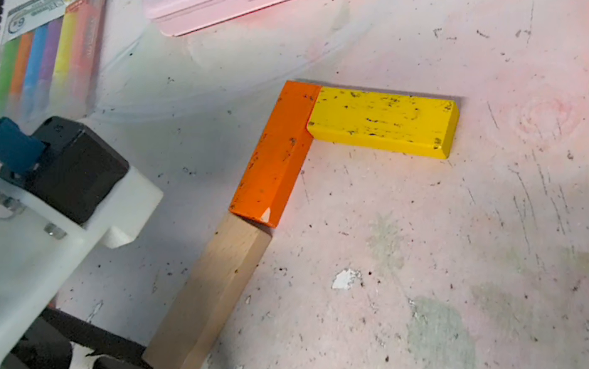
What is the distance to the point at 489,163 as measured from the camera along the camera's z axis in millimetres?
251

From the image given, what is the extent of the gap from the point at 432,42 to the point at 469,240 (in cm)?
12.9

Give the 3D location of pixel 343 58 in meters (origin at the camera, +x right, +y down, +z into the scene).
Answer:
(0.036, -0.081, 0.332)

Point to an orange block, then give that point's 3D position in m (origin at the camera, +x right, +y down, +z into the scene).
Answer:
(280, 153), at (-0.006, -0.018, 0.307)

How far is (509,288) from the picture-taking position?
0.729ft

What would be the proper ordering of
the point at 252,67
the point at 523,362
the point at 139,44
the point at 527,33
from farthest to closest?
the point at 139,44 > the point at 252,67 > the point at 527,33 > the point at 523,362

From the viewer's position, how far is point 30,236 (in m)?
0.202

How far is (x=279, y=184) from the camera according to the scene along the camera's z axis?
29.9 cm

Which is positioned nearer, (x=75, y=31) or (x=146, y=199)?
(x=146, y=199)

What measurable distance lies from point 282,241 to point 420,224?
8.6 cm

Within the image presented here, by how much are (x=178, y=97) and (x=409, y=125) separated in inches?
7.90

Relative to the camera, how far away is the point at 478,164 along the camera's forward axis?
10.00 inches

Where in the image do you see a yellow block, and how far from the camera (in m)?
(383,125), 0.278 m

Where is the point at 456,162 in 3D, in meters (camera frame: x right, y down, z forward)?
(0.093, -0.011, 0.261)

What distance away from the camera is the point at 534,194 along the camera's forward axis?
23.2 centimetres

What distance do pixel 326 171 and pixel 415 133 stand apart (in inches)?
2.52

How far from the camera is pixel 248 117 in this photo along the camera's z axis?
35.4 centimetres

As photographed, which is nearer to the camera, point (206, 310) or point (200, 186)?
point (206, 310)

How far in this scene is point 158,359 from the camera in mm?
290
